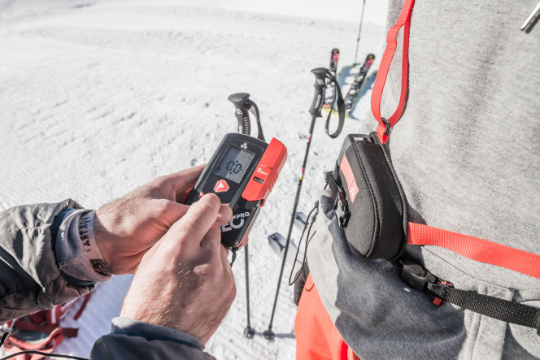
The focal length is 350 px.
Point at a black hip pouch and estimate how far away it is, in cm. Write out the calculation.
Location: (368, 199)
Edges: (354, 134), (383, 258)
Span in the image = √((383 − 354)² + (258 − 134)²) = 127 px
Physical span ≈ 13.9 cm
Distance = focal length × physical span / span in the image = 350 × 13.9 / 127 = 38.3 cm
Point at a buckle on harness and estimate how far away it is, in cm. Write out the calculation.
Location: (338, 199)
Edges: (331, 171), (346, 227)
Span in the image = √((346 − 331)² + (227 − 171)²) = 58 px
Physical span ≈ 7.0 cm
Distance = focal length × physical span / span in the image = 350 × 7.0 / 58 = 42.2 cm
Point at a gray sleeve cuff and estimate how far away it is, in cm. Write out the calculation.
Location: (153, 331)
Edges: (112, 323), (203, 344)
Span in the image = √((203 − 112)² + (344 − 323)²) = 93 px
Physical span ≈ 8.8 cm
Distance = focal length × physical span / span in the image = 350 × 8.8 / 93 = 33.1 cm
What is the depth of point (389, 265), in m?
0.396
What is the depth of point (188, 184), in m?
0.572
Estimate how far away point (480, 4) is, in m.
0.298
